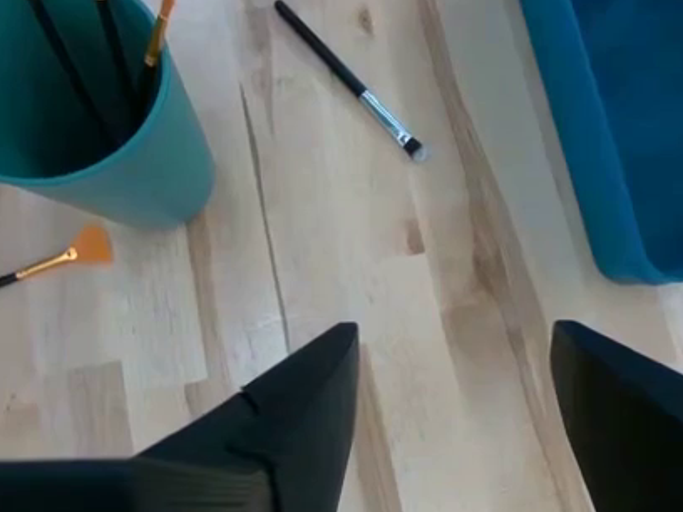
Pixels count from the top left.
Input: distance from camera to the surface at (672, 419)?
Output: 61 mm.
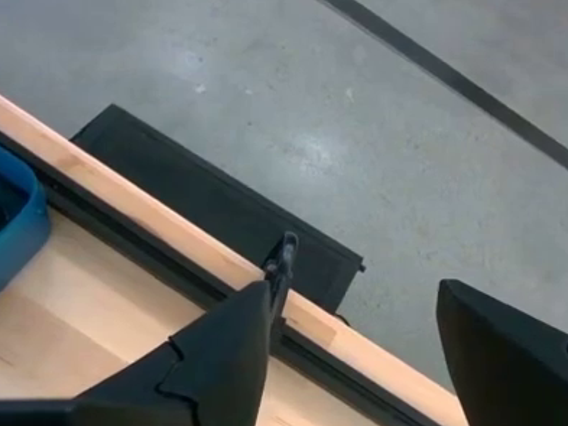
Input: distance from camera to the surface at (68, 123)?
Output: 1224 mm.
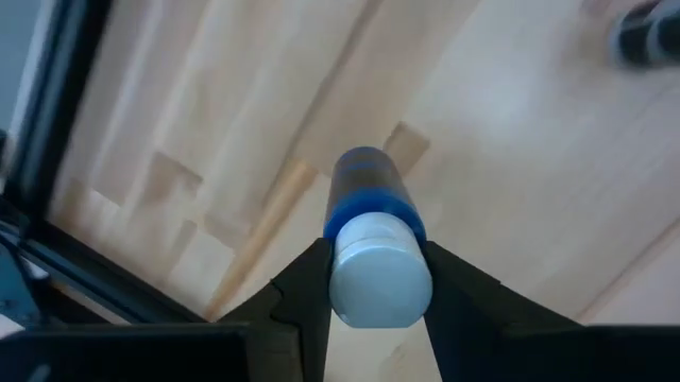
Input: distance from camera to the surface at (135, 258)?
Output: 257 mm.
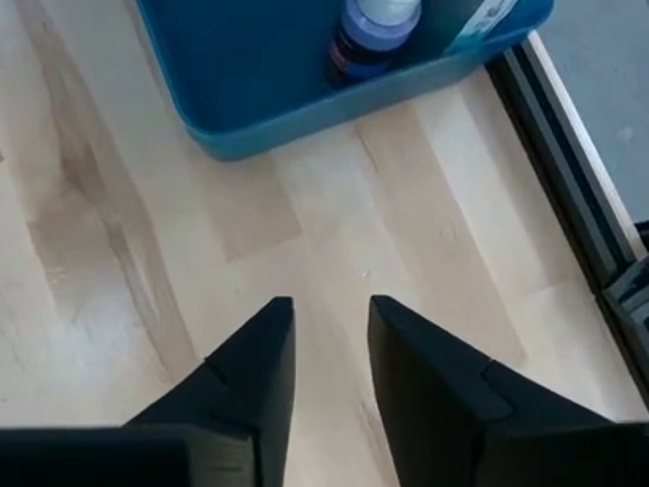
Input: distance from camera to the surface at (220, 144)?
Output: 226 mm.
